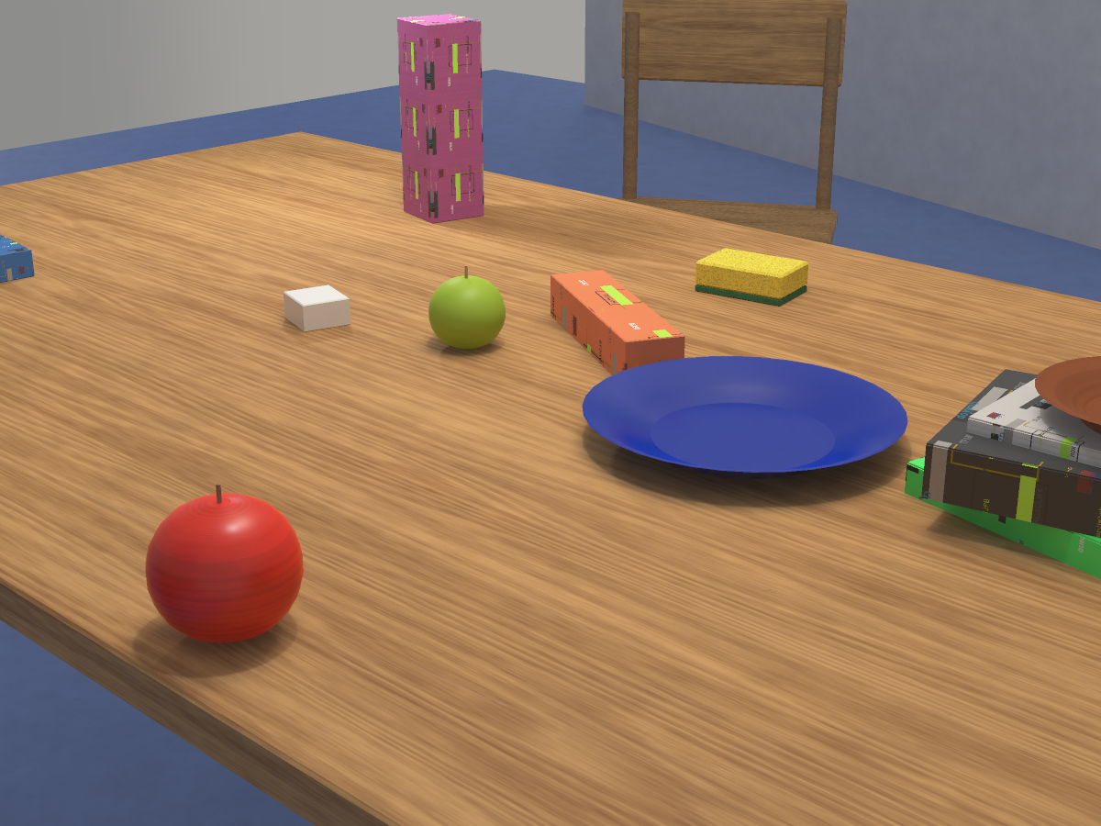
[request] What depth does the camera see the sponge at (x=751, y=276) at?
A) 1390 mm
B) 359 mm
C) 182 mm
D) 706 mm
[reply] A
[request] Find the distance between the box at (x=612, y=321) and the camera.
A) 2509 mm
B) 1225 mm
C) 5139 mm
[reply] B
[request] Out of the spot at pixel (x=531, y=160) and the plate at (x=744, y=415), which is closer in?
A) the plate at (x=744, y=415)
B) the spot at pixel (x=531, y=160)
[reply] A
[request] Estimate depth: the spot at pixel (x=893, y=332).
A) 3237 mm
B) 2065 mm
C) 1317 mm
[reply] C
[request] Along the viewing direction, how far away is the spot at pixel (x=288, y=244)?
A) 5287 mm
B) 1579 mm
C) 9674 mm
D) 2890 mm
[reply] B
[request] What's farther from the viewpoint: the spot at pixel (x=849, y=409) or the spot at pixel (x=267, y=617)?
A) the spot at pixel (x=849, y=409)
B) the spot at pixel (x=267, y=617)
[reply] A
